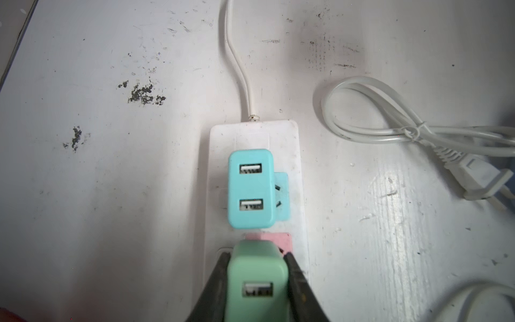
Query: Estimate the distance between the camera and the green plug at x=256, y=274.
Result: 7.3 centimeters
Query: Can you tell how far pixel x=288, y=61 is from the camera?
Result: 20.1 centimeters
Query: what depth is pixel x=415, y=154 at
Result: 16.2 centimeters
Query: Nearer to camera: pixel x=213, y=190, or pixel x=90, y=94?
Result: Pixel x=213, y=190
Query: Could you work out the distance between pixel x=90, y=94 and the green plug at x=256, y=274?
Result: 28.1 centimeters
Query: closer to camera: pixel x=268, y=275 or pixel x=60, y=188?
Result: Pixel x=268, y=275
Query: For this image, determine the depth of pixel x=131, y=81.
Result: 22.1 centimeters
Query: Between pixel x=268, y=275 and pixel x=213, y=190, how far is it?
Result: 8.5 centimeters
